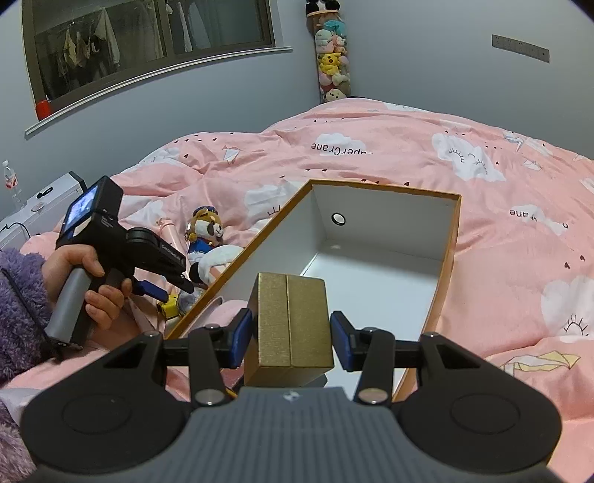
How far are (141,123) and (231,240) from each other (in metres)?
1.291

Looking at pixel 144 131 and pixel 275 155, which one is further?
pixel 144 131

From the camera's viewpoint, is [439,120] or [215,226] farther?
[439,120]

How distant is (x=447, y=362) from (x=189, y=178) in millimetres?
708

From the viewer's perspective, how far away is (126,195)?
0.536 metres

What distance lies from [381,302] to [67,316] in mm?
359

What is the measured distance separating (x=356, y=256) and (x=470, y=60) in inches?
74.74

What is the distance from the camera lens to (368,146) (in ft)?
2.321

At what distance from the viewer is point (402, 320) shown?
1.050 feet

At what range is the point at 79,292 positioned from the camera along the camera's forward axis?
204 mm

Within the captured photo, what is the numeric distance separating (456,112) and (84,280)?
218.5 centimetres

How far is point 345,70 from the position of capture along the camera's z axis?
194.0 cm

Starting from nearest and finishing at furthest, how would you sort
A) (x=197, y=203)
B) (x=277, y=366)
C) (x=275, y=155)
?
1. (x=277, y=366)
2. (x=197, y=203)
3. (x=275, y=155)

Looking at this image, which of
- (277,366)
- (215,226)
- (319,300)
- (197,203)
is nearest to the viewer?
(277,366)

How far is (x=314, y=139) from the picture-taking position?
0.773 m

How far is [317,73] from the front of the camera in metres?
2.070

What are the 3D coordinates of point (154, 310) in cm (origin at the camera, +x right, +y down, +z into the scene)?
(-20.8, 9.2, 38.1)

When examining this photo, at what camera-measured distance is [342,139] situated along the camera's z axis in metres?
0.742

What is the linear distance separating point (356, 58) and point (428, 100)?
0.692 metres

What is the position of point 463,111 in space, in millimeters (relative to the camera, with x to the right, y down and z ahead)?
(1217, -982, 1525)

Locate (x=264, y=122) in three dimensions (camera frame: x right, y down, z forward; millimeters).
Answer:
(-198, -946, 1922)

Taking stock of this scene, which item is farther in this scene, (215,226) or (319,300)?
(215,226)

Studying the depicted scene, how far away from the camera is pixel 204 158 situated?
72.0 centimetres
